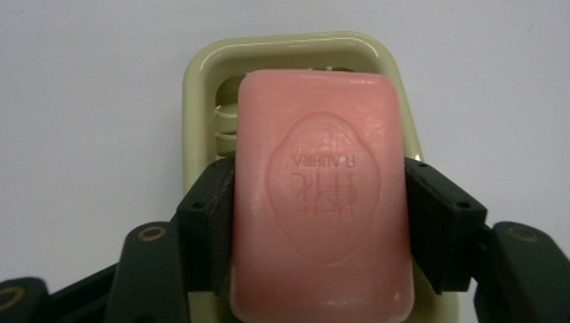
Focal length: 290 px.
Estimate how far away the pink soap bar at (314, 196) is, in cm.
8.2
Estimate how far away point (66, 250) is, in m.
0.123
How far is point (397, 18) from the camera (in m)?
0.163
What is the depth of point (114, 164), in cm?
13.4
